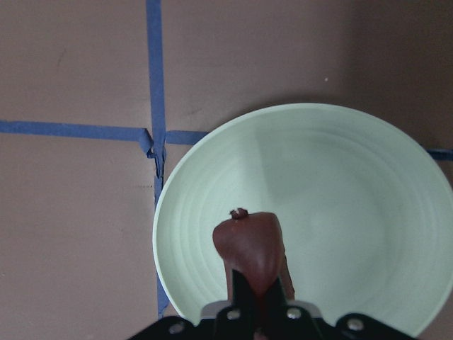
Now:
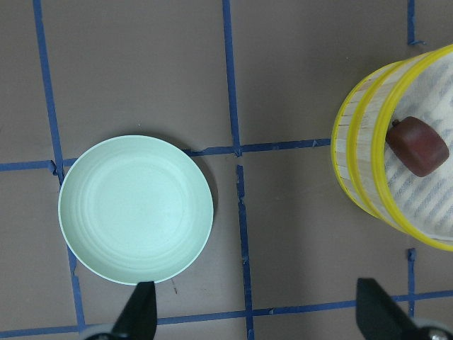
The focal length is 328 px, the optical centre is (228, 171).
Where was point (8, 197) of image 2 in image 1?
[70, 183]
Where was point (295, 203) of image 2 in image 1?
out of view
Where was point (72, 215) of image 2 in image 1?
[174, 234]
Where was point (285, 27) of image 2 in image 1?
out of view
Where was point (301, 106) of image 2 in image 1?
out of view
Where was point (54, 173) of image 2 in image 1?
[149, 153]
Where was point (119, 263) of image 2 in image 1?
hidden
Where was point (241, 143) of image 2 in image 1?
out of view
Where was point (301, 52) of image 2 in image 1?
out of view
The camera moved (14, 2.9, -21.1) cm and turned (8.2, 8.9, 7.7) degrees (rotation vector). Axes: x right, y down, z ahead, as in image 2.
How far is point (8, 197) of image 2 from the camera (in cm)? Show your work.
In image 1: (70, 183)
Lens distortion: small
With the camera's turn undone = (70, 183) rotated by (-8.2, -8.9, -7.7) degrees = (4, 261)
Shift in y = 261 - 197 = 64 px
Pixels from centre = 261 - 171 = 90 px
Depth = (focal length · move down - pixels from centre · move ahead) / shift = (328 · 2.9 - 90 · (-21.1)) / 64 = (951.2 - (-1899)) / 64 = 2850.2 / 64 = 44.5 cm
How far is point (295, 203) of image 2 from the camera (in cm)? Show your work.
In image 1: out of view, so can't triangulate
Depth ≈ 46.7 cm
